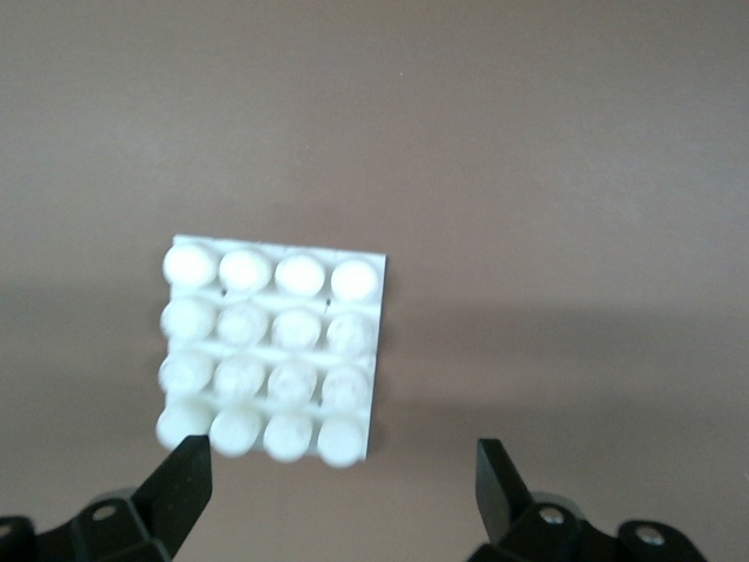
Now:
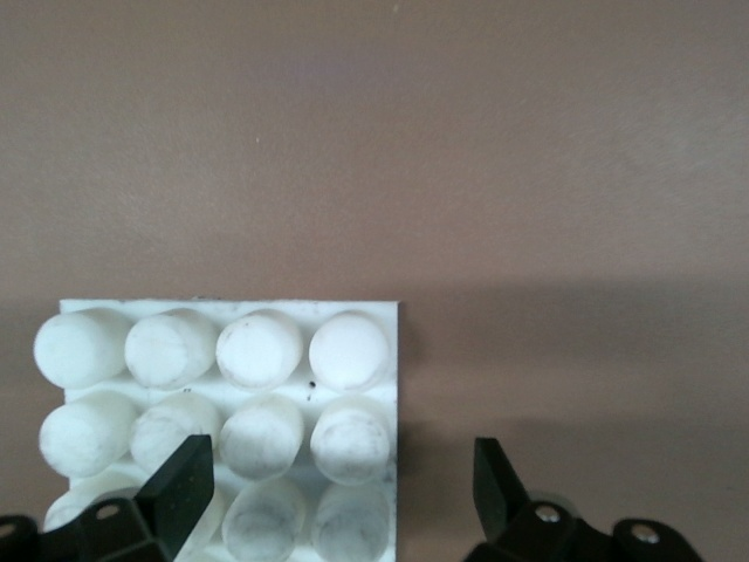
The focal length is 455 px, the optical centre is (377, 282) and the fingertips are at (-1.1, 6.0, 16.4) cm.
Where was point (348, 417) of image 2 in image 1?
[350, 319]
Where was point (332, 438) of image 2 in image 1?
[339, 330]
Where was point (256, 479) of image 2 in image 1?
[292, 353]
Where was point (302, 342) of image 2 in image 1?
[325, 274]
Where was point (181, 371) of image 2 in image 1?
[253, 283]
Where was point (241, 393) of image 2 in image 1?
[284, 303]
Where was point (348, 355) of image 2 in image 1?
[353, 280]
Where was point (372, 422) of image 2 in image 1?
[365, 324]
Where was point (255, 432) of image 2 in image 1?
[294, 324]
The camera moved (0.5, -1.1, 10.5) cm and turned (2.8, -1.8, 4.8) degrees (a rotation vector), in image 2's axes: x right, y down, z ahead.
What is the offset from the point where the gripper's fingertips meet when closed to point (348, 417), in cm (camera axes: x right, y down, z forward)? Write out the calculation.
Match in image 1: (350, 319)
Lens distortion: small
Without the rotation = (350, 319) rotated by (-2.8, 1.8, -4.8) degrees = (368, 343)
Parallax in y = 343 - 417 = -74 px
Pixels from centre = 343 - 282 = 61 px
Depth = (focal length * move down - pixels from centre * move ahead) / parallax = (455 * (-1.1) - 61 * 10.5) / (-74) = (-500.5 - 640.5) / (-74) = -1141 / (-74) = 15.4 cm
Right of the camera = (x - centre x) * depth / focal length = (348 - 377) * 15.4 / 455 = -1.0 cm
Down from the camera = (y - centre y) * depth / focal length = (417 - 282) * 15.4 / 455 = 4.6 cm
Offset = (right, down, depth) - fingertips = (-1.0, 4.6, 15.4) - (-1.1, 6.0, 16.4) = (0.1, -1.4, -1.0) cm
Between the fingers? maybe
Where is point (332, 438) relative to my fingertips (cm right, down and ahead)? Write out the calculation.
Match in image 1: (339, 330)
Lens distortion: small
Without the rotation = (339, 330) rotated by (-2.8, 1.8, -4.8) degrees = (358, 355)
Parallax in y = 355 - 438 = -83 px
Pixels from centre = 355 - 282 = 73 px
Depth = (focal length * move down - pixels from centre * move ahead) / parallax = (455 * (-1.1) - 73 * 10.5) / (-83) = (-500.5 - 766.5) / (-83) = -1267 / (-83) = 15.3 cm
Right of the camera = (x - centre x) * depth / focal length = (332 - 377) * 15.3 / 455 = -1.5 cm
Down from the camera = (y - centre y) * depth / focal length = (438 - 282) * 15.3 / 455 = 5.2 cm
Offset = (right, down, depth) - fingertips = (-1.5, 5.2, 15.3) - (-1.1, 6.0, 16.4) = (-0.4, -0.8, -1.1) cm
Between the fingers? yes
